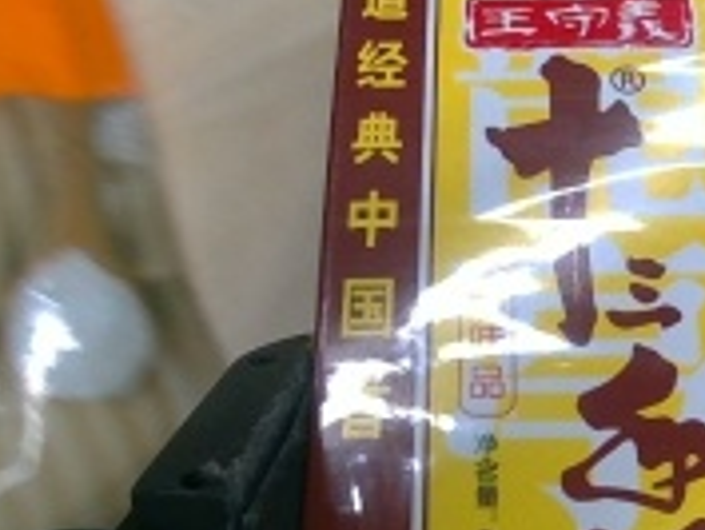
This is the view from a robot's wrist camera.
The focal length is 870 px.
What's the z-distance of the box at <591, 245> from the camera? Report lengths in m.
=> ~0.083 meters
Find the real distance, not the image one, between the point at <428, 460> and the point at <663, 89>. Report lengths in m.
=> ~0.047 meters
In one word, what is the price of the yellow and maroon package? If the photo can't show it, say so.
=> Unknown
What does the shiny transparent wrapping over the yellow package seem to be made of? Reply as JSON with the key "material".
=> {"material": "plastic"}
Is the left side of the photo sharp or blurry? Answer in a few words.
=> Blurry and out of focus
Is the point at <416, 424> at less than 0.1 meters from the camera? Write 1 for yes and 0 for no.
=> 1
Work out how far the point at <531, 97> is from the box at <591, 245>. Report lengths in m.
=> ~0.019 meters
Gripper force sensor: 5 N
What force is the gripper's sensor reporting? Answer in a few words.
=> 5 N
